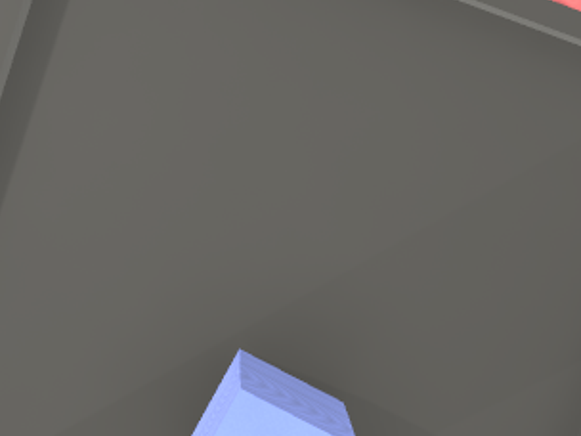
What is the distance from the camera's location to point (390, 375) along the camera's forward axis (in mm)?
277

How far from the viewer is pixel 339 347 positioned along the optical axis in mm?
275

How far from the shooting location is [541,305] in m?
0.28

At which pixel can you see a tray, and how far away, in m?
[287,222], 0.268 m

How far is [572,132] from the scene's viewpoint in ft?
0.89

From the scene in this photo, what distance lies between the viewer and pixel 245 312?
0.27 meters
